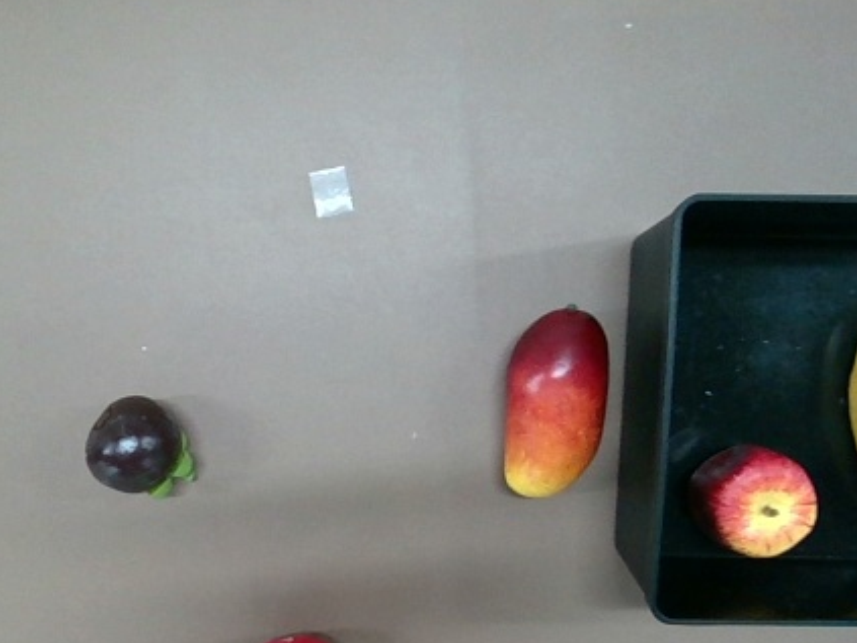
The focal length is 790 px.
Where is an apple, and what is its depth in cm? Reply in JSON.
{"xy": [752, 497], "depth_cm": 46.8}
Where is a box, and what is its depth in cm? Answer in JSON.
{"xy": [756, 291], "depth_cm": 51.8}
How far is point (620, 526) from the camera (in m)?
0.531
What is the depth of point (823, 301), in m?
0.519
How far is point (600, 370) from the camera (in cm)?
47.8
